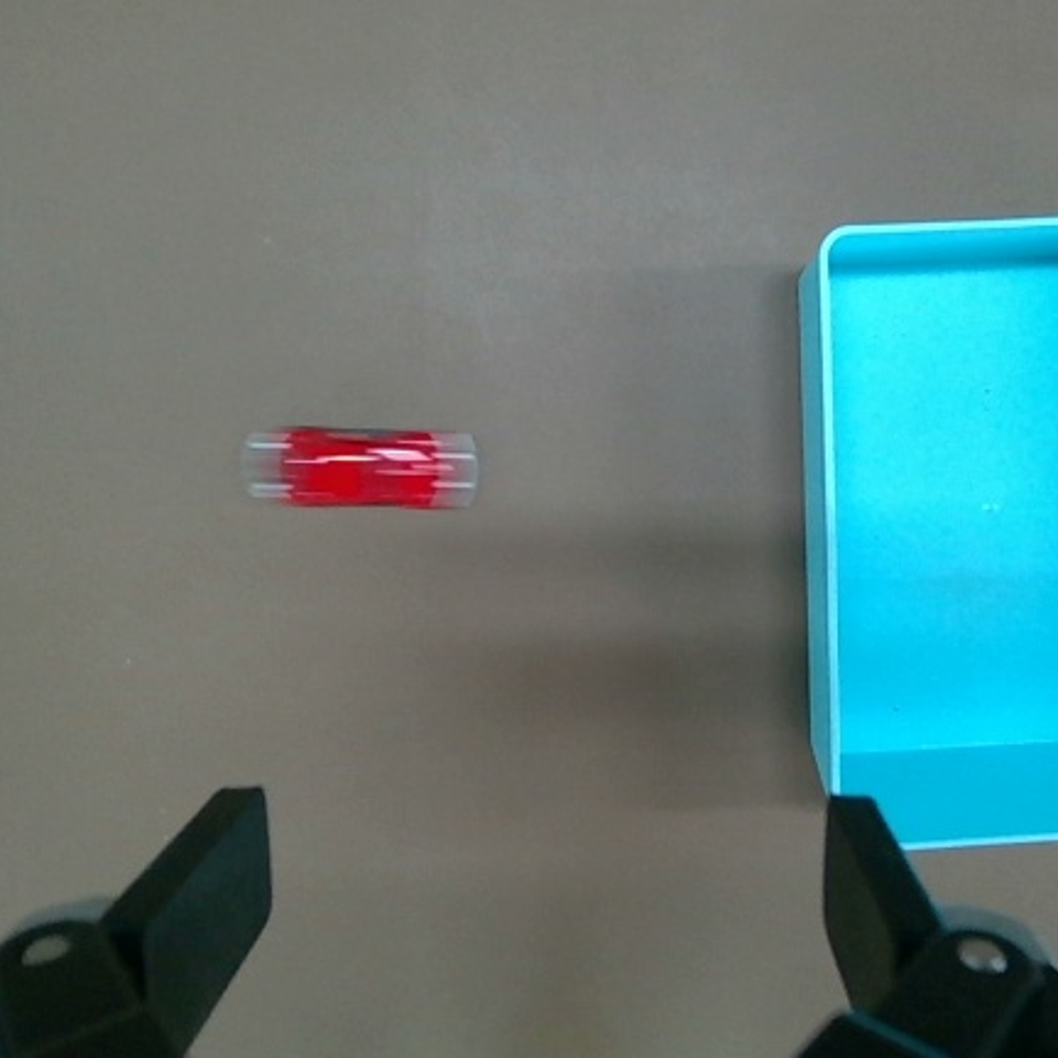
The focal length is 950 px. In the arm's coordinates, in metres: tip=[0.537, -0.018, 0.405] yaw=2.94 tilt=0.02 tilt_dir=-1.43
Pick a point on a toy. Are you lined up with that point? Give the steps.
Toy: pixel (361, 471)
Where the gripper would land: (598, 508)
Error right in the picture ≈ -0.142 m
Error up in the picture ≈ 0.024 m
Picture right, in the arm's axes = (cos(yaw), sin(yaw)) = (cos(2.94), sin(2.94)) = (-0.980, 0.200)
Picture up, in the arm's axes = (-sin(yaw), cos(yaw)) = (-0.200, -0.980)
Move = error right × picture right + error up × picture up = -0.142 × (-0.980, 0.200) + 0.024 × (-0.200, -0.980) = (0.134, -0.052) m
Goal = tip + move = (0.537, -0.018) + (0.134, -0.052) = (0.671, -0.070) m
Length of the move = √(0.134² + (-0.052)²) = 0.144 m
Lined up (within 0.02 m)? 0.144 ≥ 0.02, so no
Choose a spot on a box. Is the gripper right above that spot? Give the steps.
Box: pixel (1054, 228)
Where the gripper would land: (598, 508)
Error right in the picture ≈ 0.229 m
Error up in the picture ≈ 0.149 m
Picture right, in the arm's axes = (cos(yaw), sin(yaw)) = (cos(2.94), sin(2.94)) = (-0.980, 0.200)
Picture up, in the arm's axes = (-sin(yaw), cos(yaw)) = (-0.200, -0.980)
Move = error right × picture right + error up × picture up = 0.229 × (-0.980, 0.200) + 0.149 × (-0.200, -0.980) = (-0.254, -0.100) m
Goal = tip + move = (0.537, -0.018) + (-0.254, -0.100) = (0.283, -0.118) m
Length of the move = √((-0.254)² + (-0.100)²) = 0.273 m
Lined up (within 0.02 m)? 0.273 ≥ 0.02, so no
